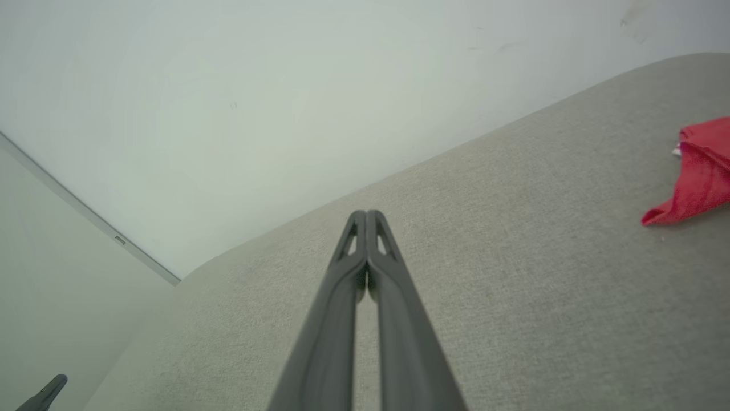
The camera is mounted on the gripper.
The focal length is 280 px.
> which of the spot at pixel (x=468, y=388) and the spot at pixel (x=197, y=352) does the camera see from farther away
The spot at pixel (x=197, y=352)
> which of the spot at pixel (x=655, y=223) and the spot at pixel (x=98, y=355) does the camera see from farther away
The spot at pixel (x=98, y=355)
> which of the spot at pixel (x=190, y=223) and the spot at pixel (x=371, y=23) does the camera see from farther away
The spot at pixel (x=190, y=223)
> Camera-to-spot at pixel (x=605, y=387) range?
14.4 centimeters
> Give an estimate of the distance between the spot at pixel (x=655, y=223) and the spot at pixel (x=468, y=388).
17.6 centimeters
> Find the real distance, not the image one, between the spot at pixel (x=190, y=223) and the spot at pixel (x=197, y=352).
60.8 centimeters
